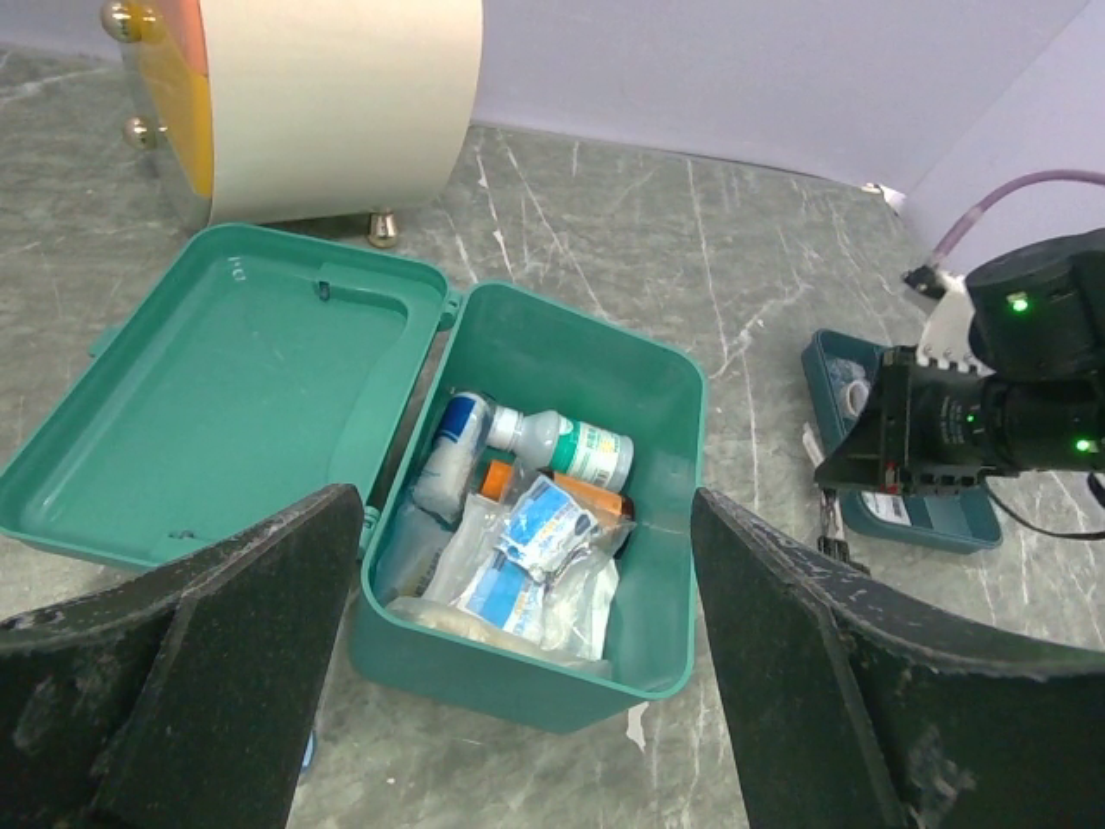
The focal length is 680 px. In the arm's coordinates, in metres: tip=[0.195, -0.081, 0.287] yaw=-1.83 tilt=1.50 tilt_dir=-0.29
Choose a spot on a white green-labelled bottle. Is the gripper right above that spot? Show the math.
White green-labelled bottle: at (560, 446)
Going straight down, the gripper lands at: (374, 736)
Offset right in the image ~ 0.089 m
Offset up in the image ~ 0.179 m
Image right, in the arm's axes = (cos(yaw), sin(yaw)) = (cos(-1.83), sin(-1.83)) = (-0.256, -0.967)
Image up, in the arm's axes = (-sin(yaw), cos(yaw)) = (0.967, -0.256)
Move = offset right * image right + offset up * image up = 0.089 * (-0.256, -0.967) + 0.179 * (0.967, -0.256) = (0.150, -0.132) m
New position = tip + move = (0.195, -0.081) + (0.150, -0.132) = (0.345, -0.213) m
Distance to move = sqrt(0.150**2 + (-0.132)**2) = 0.200 m
Lined up (within 0.02 m)? 0.200 >= 0.02, so no
